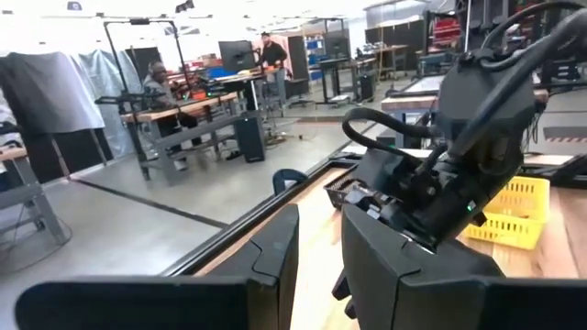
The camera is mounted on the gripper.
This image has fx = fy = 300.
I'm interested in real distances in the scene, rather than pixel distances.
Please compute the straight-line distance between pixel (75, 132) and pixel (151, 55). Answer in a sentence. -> The straight-line distance between pixel (75, 132) and pixel (151, 55) is 1.81m.
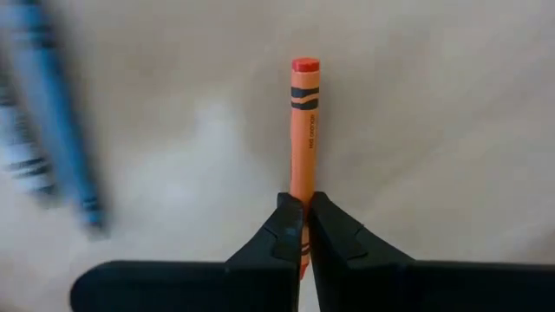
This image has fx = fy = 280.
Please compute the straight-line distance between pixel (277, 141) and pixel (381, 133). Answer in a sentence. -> The straight-line distance between pixel (277, 141) and pixel (381, 133) is 0.04m.
